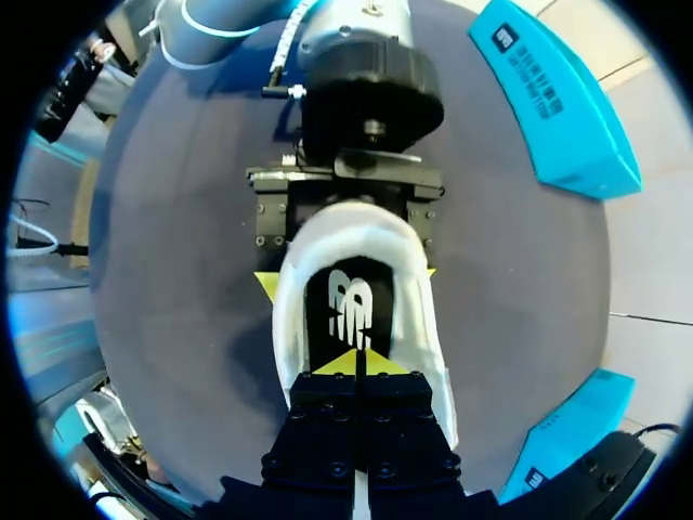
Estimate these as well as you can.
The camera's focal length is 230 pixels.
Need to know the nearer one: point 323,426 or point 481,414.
point 323,426
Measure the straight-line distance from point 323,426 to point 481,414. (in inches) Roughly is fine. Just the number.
10
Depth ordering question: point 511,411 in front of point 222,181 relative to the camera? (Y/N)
N
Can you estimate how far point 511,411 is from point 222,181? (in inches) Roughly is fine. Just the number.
18
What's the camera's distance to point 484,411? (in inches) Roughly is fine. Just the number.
9
